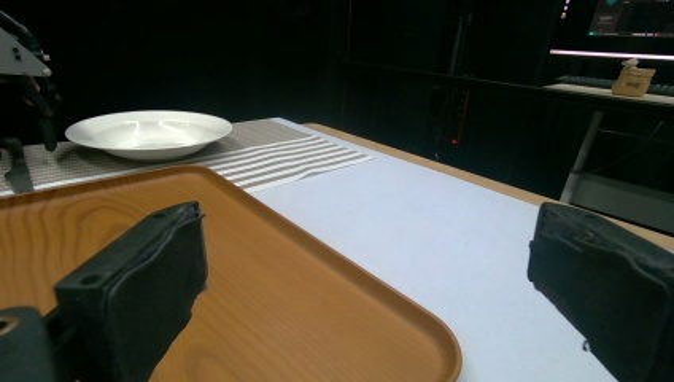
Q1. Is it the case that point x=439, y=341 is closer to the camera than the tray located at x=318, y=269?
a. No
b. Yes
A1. b.

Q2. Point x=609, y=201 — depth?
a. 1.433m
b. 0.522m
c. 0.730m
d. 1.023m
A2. a.

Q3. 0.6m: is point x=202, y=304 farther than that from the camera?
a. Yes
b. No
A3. b.

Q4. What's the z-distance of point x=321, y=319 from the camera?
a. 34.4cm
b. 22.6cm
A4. b.

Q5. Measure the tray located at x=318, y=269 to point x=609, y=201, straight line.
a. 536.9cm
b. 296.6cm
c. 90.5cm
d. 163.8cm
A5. d.

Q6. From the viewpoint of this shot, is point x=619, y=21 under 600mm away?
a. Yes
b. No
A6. b.

